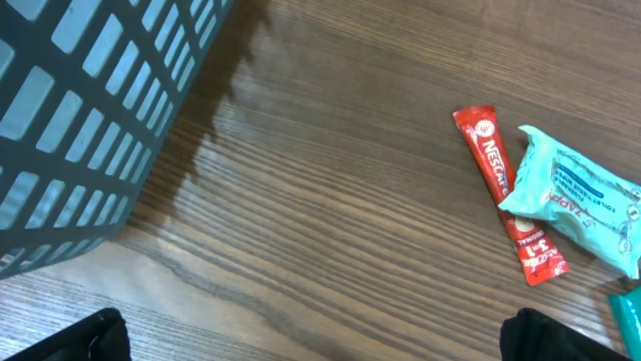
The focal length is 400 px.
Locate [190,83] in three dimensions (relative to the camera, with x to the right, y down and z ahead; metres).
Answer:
(-0.105, -0.079, 0.326)

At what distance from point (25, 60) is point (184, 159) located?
0.614ft

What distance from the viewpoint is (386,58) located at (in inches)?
13.74

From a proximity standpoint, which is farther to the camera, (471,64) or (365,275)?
(471,64)

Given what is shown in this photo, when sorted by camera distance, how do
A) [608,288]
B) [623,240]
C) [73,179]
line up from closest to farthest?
[73,179]
[623,240]
[608,288]

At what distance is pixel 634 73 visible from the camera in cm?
35.8

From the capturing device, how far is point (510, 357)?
0.10 metres

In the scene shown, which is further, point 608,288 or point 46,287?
point 608,288

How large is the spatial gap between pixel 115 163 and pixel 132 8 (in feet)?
0.33

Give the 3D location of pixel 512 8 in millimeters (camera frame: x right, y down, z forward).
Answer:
(174, -157, 363)

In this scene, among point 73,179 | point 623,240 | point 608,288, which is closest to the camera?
point 73,179

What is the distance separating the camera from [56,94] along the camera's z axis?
162mm

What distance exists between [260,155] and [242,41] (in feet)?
0.33

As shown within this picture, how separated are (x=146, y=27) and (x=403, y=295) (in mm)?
256

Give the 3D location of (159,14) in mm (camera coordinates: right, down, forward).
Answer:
(-86, -89, 216)

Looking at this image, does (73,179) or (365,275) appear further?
(365,275)

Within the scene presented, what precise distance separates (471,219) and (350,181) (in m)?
0.10

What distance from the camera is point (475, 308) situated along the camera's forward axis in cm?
31.6

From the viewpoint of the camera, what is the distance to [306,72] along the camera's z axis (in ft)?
1.13

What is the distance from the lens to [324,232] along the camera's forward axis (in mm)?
321

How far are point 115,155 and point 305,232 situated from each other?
0.15 metres

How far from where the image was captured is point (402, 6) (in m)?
0.36

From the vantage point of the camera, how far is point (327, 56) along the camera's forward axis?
347mm
